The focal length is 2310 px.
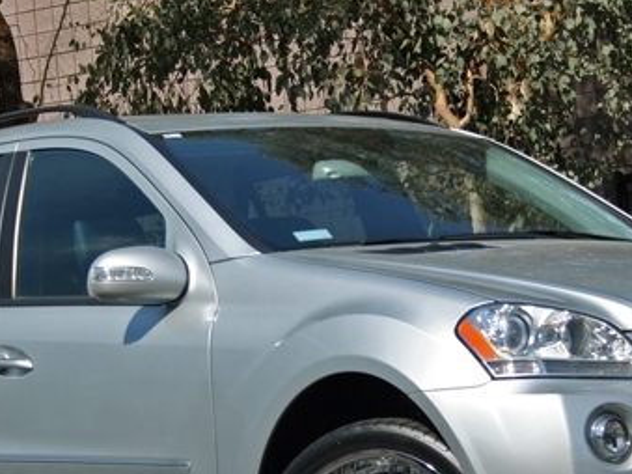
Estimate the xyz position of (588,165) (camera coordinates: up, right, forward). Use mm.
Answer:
(451, 1711, 14530)

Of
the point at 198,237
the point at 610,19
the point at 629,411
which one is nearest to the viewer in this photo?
the point at 629,411

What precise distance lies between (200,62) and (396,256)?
8.05 meters

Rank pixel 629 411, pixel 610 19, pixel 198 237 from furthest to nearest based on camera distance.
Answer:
pixel 610 19
pixel 198 237
pixel 629 411

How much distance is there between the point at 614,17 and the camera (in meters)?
13.8

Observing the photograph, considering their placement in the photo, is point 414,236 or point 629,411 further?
point 414,236

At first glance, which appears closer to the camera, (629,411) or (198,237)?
(629,411)

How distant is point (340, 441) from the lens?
250 inches

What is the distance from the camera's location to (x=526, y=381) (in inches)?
236

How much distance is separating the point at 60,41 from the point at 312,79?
7.62 metres

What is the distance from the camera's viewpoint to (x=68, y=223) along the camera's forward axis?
755 cm

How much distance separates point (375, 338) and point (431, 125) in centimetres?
205

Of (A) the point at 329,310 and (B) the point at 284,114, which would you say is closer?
(A) the point at 329,310

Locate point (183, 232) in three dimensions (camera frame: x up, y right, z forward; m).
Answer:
(0.01, -0.40, 7.05)

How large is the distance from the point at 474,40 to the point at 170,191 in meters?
6.87

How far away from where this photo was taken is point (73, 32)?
2105cm

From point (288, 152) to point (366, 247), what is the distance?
0.70 m

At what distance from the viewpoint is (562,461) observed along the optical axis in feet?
19.4

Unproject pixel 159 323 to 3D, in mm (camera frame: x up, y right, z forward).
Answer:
(-260, -470, 6945)

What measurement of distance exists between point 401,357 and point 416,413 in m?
0.29

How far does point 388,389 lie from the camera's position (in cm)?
650

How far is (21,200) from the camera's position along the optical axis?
25.3 feet

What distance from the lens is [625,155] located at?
18283 millimetres
